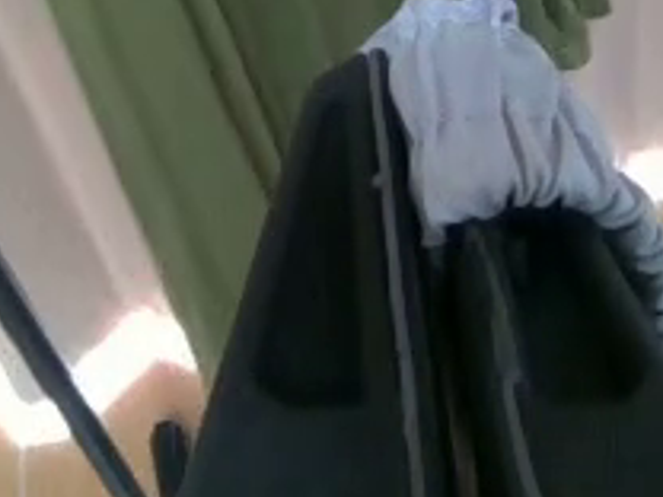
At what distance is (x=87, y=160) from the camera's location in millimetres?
1011

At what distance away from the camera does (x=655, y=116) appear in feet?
3.693

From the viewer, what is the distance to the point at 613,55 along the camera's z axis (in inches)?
41.42

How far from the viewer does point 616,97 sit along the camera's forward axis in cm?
110.2

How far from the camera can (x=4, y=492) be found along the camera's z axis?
1.163 m
